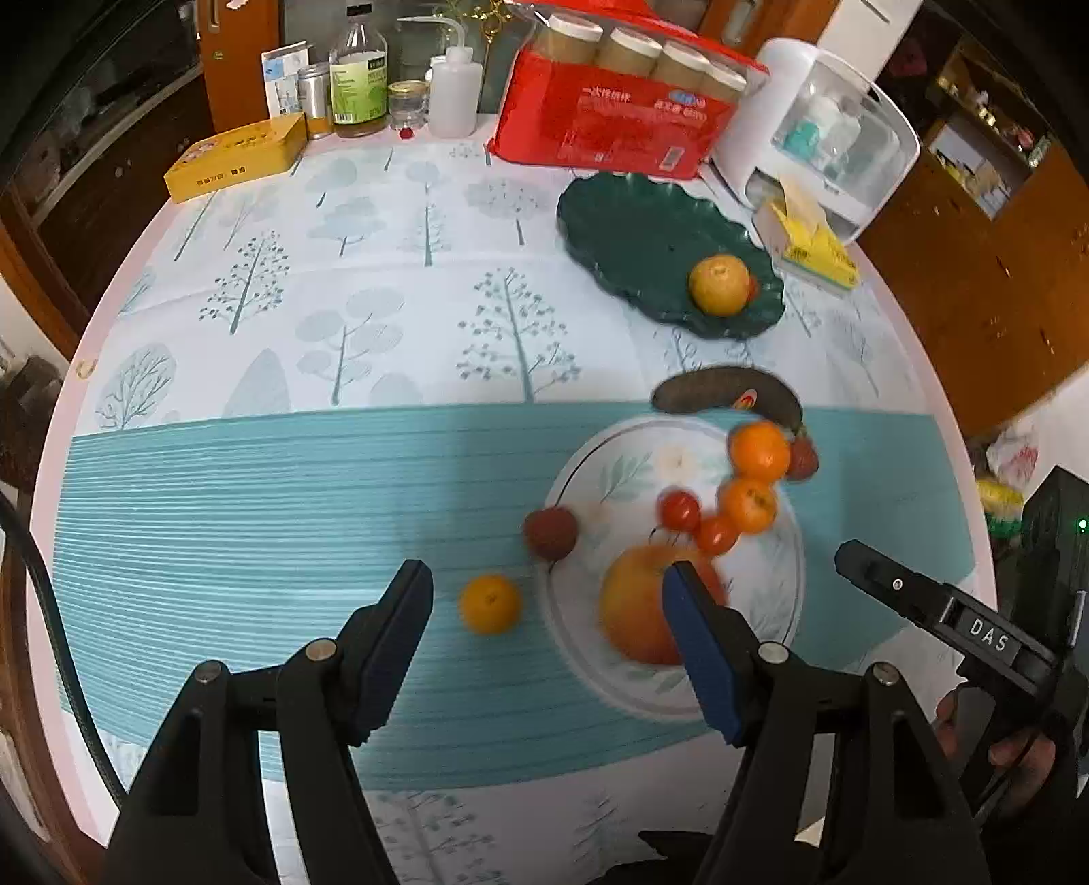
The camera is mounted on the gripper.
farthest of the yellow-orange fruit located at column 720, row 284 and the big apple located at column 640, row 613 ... yellow-orange fruit
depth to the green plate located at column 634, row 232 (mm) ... 364
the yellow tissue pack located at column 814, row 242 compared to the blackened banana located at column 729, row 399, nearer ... blackened banana
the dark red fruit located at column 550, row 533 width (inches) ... 1.2
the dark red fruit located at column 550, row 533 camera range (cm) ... 21.4
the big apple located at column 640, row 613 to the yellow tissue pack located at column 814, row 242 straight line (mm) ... 479
